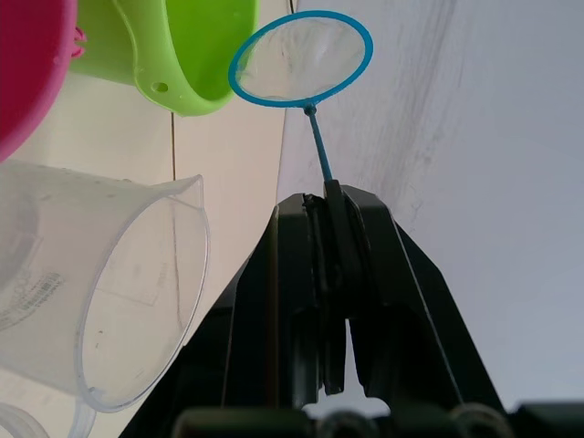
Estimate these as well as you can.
The distance from the camera to the spot at (176,99) is 17.3 cm.
Of the spot at (174,405) and the spot at (546,291), the camera is farther from the spot at (546,291).
The range from the camera to the spot at (497,123) is 55.8 cm.
The estimated depth of the spot at (495,67) from the camera is 54.0 cm.
